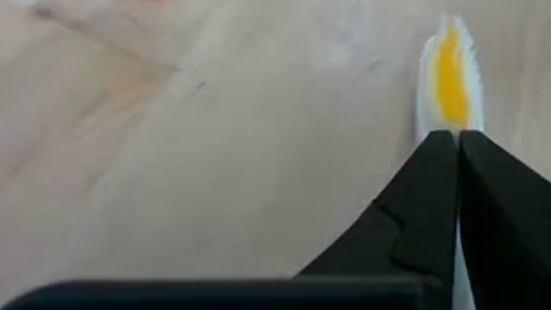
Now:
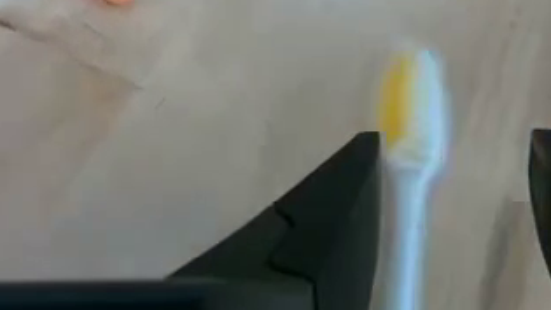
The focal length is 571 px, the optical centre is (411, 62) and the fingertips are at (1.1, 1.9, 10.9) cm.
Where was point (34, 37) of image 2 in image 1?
[73, 26]
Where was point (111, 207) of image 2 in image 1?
[150, 188]
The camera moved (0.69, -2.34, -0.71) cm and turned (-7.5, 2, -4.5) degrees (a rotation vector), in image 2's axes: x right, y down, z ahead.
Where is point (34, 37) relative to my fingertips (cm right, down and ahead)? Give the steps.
In image 1: (73, 26)
Lens distortion: small
With the camera's turn undone = (73, 26) rotated by (7.5, -2, 4.5) degrees = (45, -80)
Shift in y = -80 - 37 = -117 px
Pixels from centre = -80 - 62 = -142 px
Depth = (focal length × move down - pixels from centre × move ahead) / shift = (571 × (-2.34) - (-142) × (-0.71)) / (-117) = (-1336.14 - 100.82) / (-117) = -1436.96 / (-117) = 12.3 cm
Right of the camera = (x - centre x) × depth / focal length = (34 - 411) × 12.3 / 571 = -8.1 cm
Down from the camera = (y - centre y) × depth / focal length = (37 - 62) × 12.3 / 571 = -0.5 cm
From the fingertips = (right, down, depth) - fingertips = (-8.1, -0.5, 12.3) - (1.1, 1.9, 10.9) = (-9.2, -2.4, 1.4) cm
Is that point where the fingertips would close? no
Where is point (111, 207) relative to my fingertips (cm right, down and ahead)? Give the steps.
In image 1: (150, 188)
Lens distortion: small
With the camera's turn undone = (150, 188) rotated by (7.5, -2, 4.5) degrees = (124, 91)
Shift in y = 91 - 207 = -116 px
Pixels from centre = 91 - 62 = 29 px
Depth = (focal length × move down - pixels from centre × move ahead) / shift = (571 × (-2.34) - 29 × (-0.71)) / (-116) = (-1336.14 - (-20.59)) / (-116) = -1315.55 / (-116) = 11.3 cm
Right of the camera = (x - centre x) × depth / focal length = (111 - 411) × 11.3 / 571 = -5.9 cm
Down from the camera = (y - centre y) × depth / focal length = (207 - 62) × 11.3 / 571 = 2.9 cm
From the fingertips = (right, down, depth) - fingertips = (-5.9, 2.9, 11.3) - (1.1, 1.9, 10.9) = (-7.0, 1.0, 0.4) cm
Is that point where the fingertips would close? no
